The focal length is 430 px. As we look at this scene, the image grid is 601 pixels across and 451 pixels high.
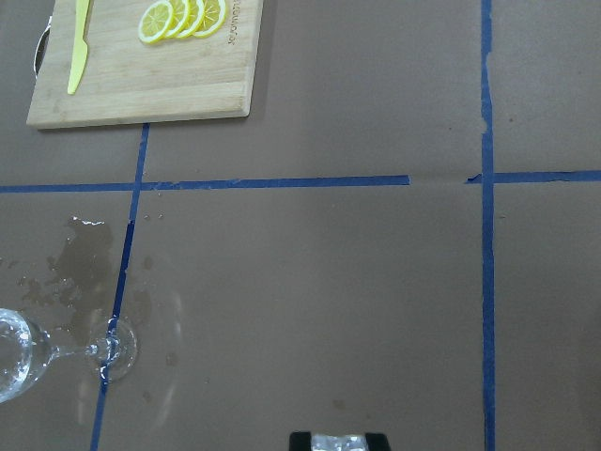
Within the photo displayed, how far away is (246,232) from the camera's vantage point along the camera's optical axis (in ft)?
1.553

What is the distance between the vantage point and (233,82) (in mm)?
502

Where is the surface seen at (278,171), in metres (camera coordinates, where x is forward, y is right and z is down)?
(0.478, -0.026, -0.058)

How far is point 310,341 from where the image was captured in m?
0.426

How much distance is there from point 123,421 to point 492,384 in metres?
0.375

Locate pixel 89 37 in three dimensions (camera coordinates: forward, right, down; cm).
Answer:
(59.2, -29.0, -25.6)

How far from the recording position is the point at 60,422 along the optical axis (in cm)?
49.0

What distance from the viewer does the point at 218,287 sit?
0.469 metres

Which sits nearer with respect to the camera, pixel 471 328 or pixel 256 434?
pixel 471 328

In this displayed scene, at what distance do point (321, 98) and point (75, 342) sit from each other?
1.314 feet

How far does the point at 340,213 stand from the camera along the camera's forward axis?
0.446m

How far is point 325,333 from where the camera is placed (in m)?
0.423

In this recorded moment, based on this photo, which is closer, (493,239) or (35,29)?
(493,239)

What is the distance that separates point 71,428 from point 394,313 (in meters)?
0.381

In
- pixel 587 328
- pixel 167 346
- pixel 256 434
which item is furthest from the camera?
pixel 167 346

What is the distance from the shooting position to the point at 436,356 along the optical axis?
0.388m

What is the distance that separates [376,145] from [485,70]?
0.128 m

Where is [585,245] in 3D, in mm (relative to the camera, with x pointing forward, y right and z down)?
(372, 244, 19)

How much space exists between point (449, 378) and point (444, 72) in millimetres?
298

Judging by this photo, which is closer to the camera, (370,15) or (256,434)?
(256,434)

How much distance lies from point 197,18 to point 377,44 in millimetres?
223

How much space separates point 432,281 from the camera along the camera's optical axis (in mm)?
403

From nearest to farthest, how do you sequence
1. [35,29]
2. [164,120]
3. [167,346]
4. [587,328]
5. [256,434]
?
1. [587,328]
2. [256,434]
3. [167,346]
4. [164,120]
5. [35,29]
